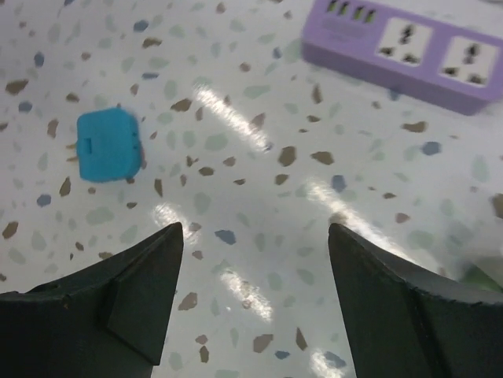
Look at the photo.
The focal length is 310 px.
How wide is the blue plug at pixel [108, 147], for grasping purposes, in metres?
0.059
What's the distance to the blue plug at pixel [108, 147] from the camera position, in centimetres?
27.8
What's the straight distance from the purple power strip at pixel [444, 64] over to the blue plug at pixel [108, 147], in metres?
0.285
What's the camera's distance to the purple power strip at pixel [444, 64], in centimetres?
23.1
